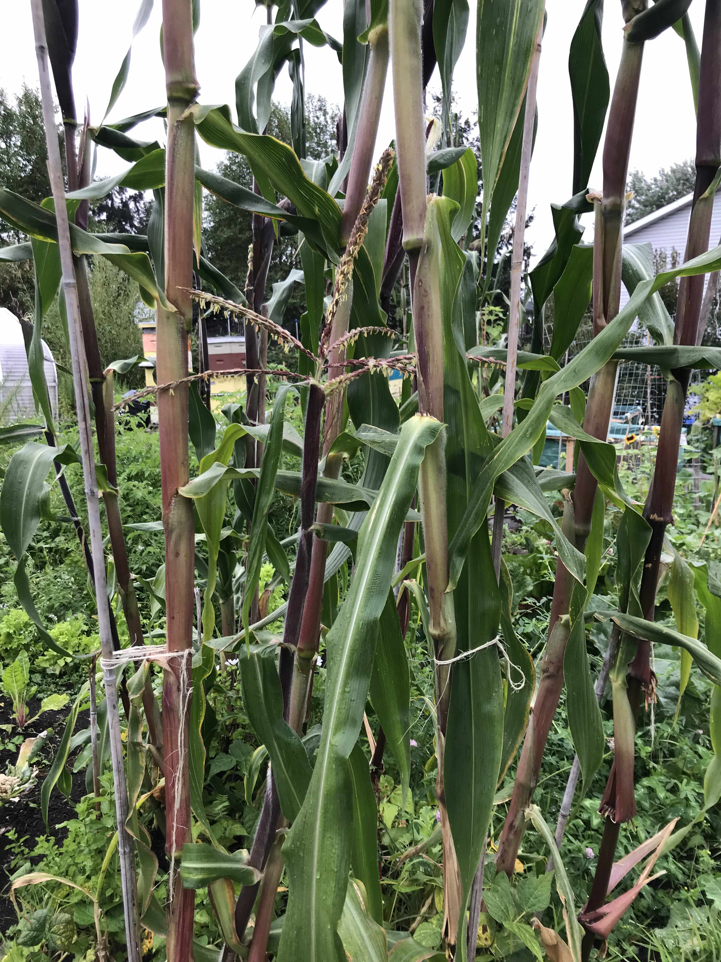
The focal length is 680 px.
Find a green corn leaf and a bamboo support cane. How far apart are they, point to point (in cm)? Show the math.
Green corn leaf: pixel (472, 585), depth ~ 66.8 cm
Bamboo support cane: pixel (508, 392), depth ~ 68.7 cm
Gap in the image plane ~ 19.6 cm
Depth gap = 68.7 - 66.8 = 1.9 cm
Straight-line distance = sqrt(gap in the image plane**2 + depth gap**2) = sqrt(19.6**2 + 1.9**2) = 19.7 cm
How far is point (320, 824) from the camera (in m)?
0.500
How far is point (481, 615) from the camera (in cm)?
66.5
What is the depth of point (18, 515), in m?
0.868
